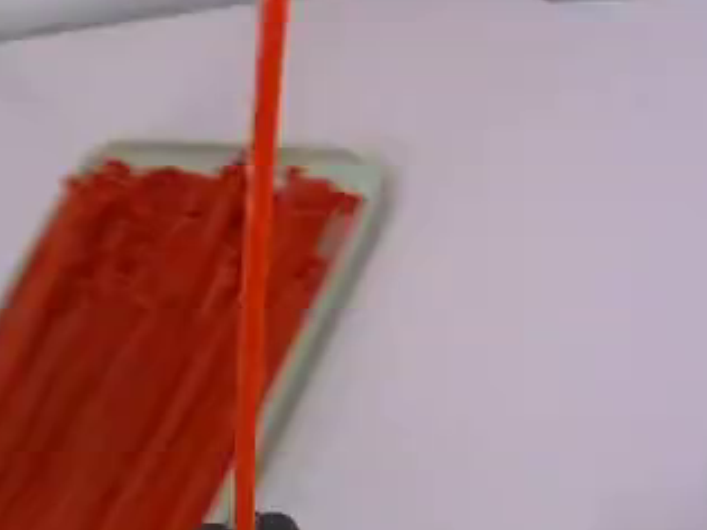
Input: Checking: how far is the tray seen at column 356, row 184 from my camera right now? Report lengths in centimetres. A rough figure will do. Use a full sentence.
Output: The camera is separated from the tray seen at column 356, row 184 by 43 centimetres.
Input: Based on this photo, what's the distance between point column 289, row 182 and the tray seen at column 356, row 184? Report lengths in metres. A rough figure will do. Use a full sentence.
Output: Going straight from point column 289, row 182 to the tray seen at column 356, row 184 covers 0.04 metres.
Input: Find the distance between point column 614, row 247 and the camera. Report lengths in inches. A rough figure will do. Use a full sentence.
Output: Point column 614, row 247 has a depth from the camera of 14 inches.
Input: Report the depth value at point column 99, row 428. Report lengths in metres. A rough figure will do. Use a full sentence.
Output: The range from the camera to point column 99, row 428 is 0.43 metres.
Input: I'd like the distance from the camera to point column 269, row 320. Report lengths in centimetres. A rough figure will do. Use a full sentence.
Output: In this image, the depth of point column 269, row 320 is roughly 41 centimetres.
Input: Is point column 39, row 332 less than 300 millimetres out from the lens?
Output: No
